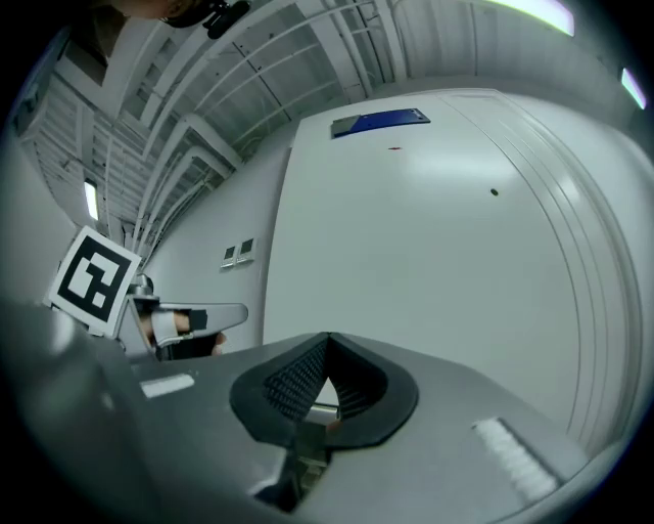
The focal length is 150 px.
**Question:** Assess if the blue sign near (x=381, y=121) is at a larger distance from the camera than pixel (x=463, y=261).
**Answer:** Yes

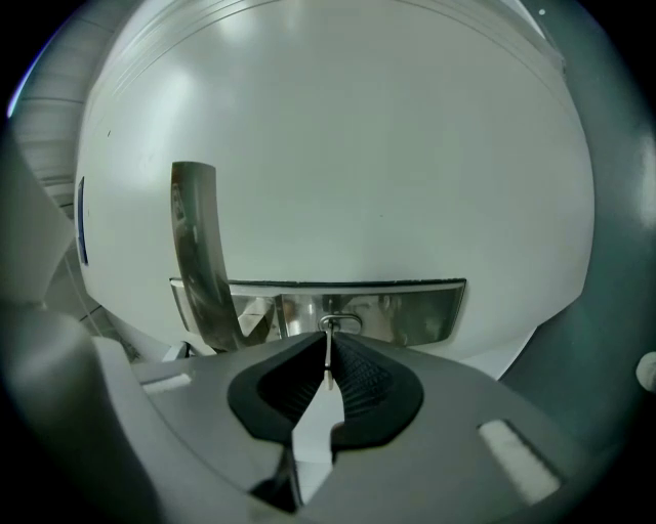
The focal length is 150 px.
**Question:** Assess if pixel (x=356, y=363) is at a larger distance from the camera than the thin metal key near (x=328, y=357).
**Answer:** No

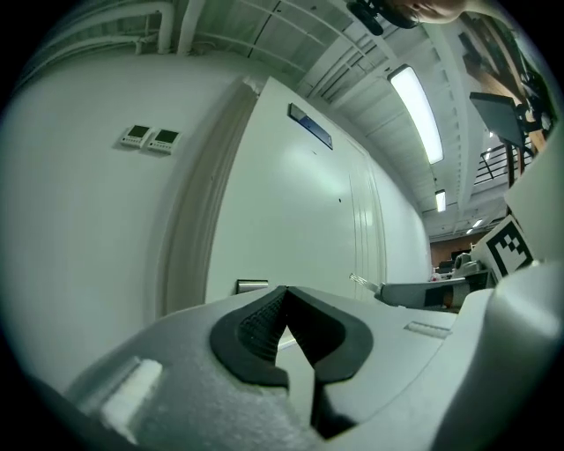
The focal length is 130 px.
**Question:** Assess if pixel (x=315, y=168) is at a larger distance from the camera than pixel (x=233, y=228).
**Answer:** Yes

